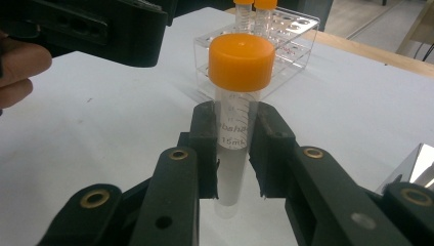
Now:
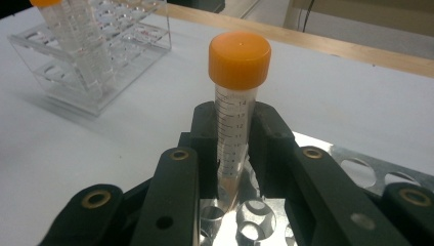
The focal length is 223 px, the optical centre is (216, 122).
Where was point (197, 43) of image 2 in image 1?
[331, 66]
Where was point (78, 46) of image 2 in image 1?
hidden
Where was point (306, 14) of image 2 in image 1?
[429, 48]
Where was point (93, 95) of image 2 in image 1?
hidden
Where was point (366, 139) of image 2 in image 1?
out of view
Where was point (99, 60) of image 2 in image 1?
hidden
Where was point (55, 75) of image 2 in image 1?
hidden
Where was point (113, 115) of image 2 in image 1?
hidden
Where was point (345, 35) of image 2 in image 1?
out of view
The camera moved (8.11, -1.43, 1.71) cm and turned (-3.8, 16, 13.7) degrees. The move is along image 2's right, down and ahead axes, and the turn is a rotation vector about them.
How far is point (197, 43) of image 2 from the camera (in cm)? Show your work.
Match in image 1: (331, 66)
Lens distortion: small
Without the rotation = (331, 66) rotated by (3.8, -16, -13.7) degrees = (246, 39)
Shift in x = 246 - 197 = 49 px
Pixels from centre = 246 - 216 = 30 px
Depth = (focal length * move right - pixels from centre * move ahead) / shift = (223 * 8.11 - 30 * 1.71) / 49 = (1808.53 - 51.3) / 49 = 1757.23 / 49 = 35.9 cm
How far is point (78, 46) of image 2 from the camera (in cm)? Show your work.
Match in image 1: hidden, so can't triangulate
Estimated depth: about 20.3 cm
